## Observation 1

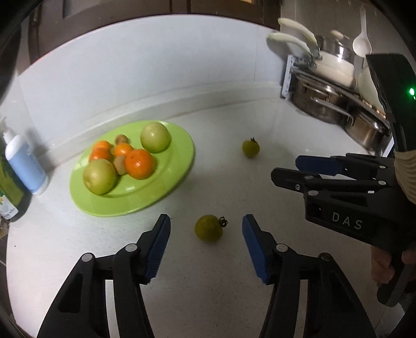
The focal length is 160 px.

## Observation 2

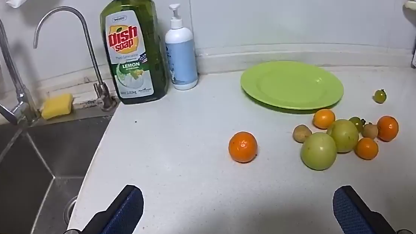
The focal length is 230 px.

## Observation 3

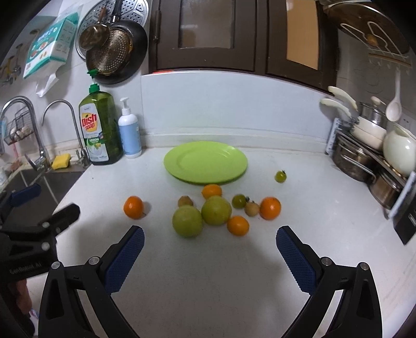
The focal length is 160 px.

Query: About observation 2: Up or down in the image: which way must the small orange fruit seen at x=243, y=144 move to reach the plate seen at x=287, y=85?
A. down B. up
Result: B
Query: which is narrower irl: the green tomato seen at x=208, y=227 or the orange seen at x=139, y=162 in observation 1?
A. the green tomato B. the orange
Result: A
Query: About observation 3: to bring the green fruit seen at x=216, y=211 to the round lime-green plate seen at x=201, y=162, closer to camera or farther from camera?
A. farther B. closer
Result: A
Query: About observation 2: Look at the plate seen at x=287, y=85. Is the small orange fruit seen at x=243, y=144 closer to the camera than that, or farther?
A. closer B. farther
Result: A
